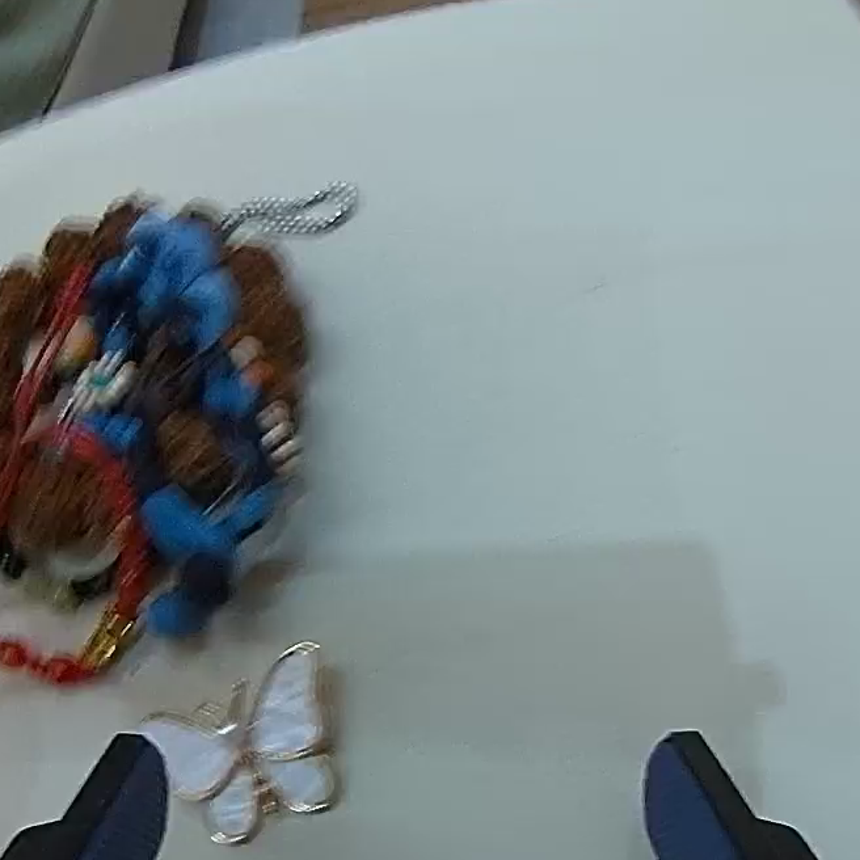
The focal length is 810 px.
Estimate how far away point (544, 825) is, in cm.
13.2
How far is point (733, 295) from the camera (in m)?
0.157
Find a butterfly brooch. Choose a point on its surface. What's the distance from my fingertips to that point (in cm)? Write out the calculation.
Where the fingertips would meet: at (406, 761), depth: about 12.9 cm
Butterfly brooch: at (239, 757), depth: about 14.8 cm
Forward = object depth - fingertip depth = 14.8 - 12.9 = 1.9 cm
Right of the fingertips: about -3.2 cm
Down from the fingertips: about 0.5 cm
Distance = sqrt(forward^2 + right^2 + down^2) = sqrt(1.9^2 + (-3.2)^2 + 0.5^2) = 3.8 cm
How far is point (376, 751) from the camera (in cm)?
14.4
